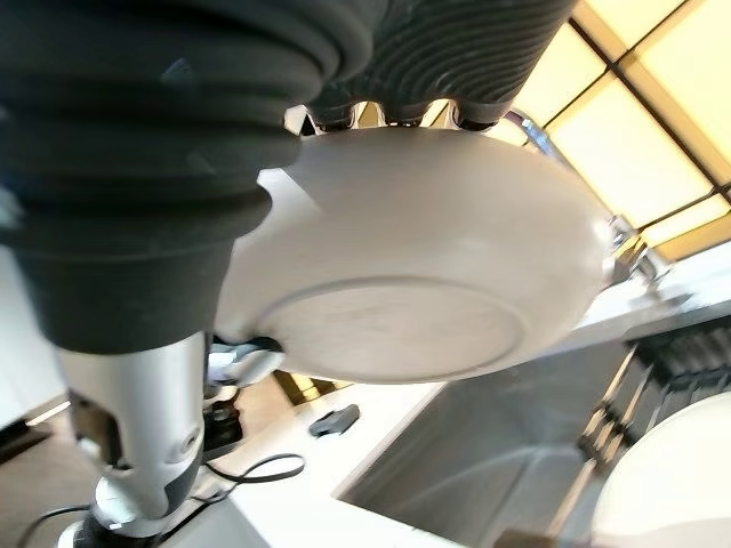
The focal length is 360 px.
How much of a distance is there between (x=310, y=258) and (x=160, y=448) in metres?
0.066

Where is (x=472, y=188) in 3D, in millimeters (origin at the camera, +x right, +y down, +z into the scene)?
(36, -30, 105)

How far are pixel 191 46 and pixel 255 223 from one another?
0.095 ft

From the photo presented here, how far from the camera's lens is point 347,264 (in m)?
0.115

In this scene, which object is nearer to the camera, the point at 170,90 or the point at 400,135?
the point at 170,90

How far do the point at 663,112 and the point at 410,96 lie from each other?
0.723m

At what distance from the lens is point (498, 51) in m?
0.074

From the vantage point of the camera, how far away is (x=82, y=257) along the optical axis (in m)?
0.053

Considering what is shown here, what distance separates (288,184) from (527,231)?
0.073m

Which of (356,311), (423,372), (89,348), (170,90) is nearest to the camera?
(170,90)

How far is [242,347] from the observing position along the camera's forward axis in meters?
0.167

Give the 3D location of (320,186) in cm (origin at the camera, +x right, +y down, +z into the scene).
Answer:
(-0.8, -3.1, 10.6)

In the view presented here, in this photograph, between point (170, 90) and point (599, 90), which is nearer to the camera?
point (170, 90)

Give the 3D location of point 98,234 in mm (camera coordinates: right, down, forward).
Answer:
(-35, -8, 52)

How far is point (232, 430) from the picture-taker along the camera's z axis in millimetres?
294

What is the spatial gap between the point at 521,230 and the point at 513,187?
13 millimetres

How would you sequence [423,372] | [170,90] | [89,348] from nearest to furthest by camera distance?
[170,90]
[89,348]
[423,372]

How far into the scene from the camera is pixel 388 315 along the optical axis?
0.140m

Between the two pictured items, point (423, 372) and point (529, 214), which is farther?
point (423, 372)

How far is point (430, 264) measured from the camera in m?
0.112

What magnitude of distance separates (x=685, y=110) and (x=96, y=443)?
31.74 inches

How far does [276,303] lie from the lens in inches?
5.33

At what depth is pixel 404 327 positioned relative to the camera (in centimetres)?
14.9
